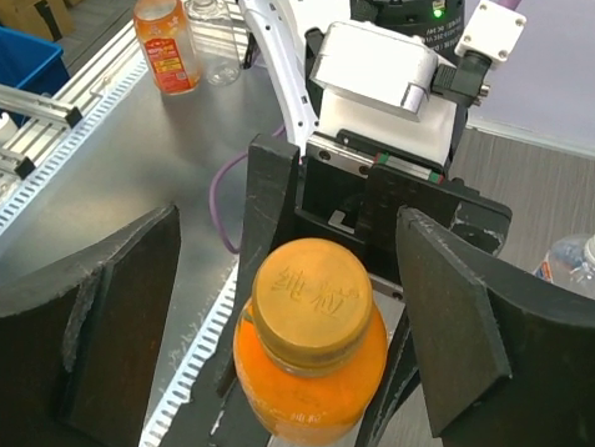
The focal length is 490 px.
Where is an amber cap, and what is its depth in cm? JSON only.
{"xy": [311, 292], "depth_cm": 15.1}
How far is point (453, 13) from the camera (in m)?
0.240
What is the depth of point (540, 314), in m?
0.067
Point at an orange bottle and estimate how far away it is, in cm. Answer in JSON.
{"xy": [311, 334], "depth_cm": 14.6}
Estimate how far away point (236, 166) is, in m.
0.738
